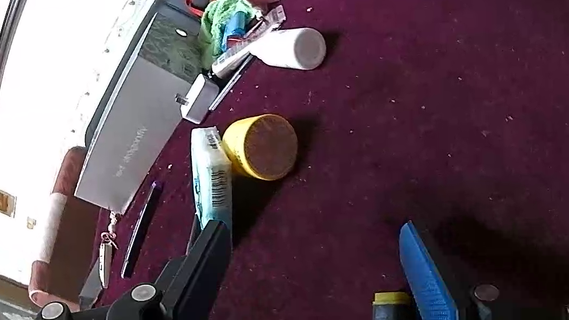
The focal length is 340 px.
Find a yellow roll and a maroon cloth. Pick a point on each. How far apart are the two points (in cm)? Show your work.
Yellow roll: at (259, 145), depth ≈ 19.2 cm
Maroon cloth: at (527, 84), depth ≈ 11.4 cm
Offset across the image ≈ 12.0 cm
Depth offset = 19.2 - 11.4 = 7.8 cm
Distance = √(offset across the image² + depth offset²) = √(12.0² + 7.8²) = 14.3 cm
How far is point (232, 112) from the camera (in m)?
0.31
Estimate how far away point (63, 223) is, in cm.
128.3
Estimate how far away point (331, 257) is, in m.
0.16
